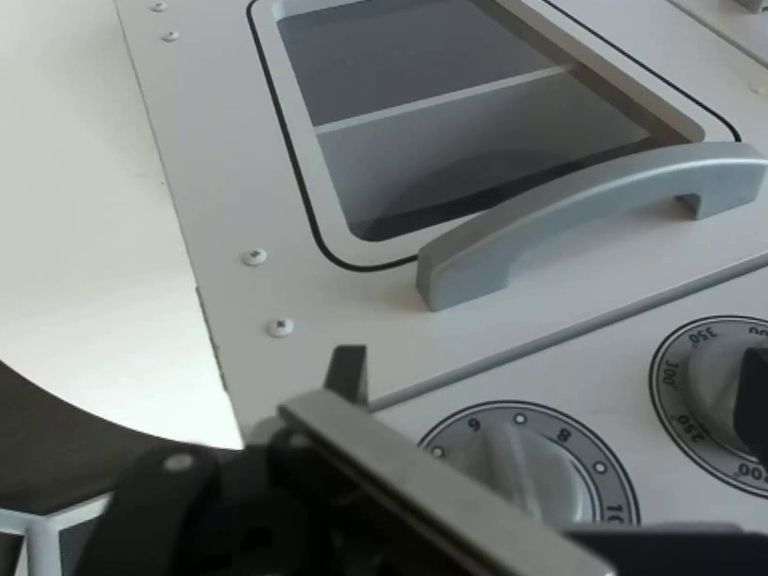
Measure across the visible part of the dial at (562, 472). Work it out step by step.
Physical size ≈ 5.2 cm
Endpoints: (460, 410), (638, 519)
Size in the image = √((638 - 460)² + (519 - 410)²) = 209 px
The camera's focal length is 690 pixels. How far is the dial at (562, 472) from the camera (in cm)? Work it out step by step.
Distance from the camera = focal length · physical size / size in the image = 690 · 5.2 / 209 = 17.2 cm
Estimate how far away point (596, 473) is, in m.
0.177
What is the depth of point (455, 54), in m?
0.346
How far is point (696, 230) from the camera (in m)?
0.236
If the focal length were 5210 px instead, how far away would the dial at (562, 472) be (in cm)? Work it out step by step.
Distance from the camera = focal length · physical size / size in the image = 5210 · 5.2 / 209 = 129.6 cm
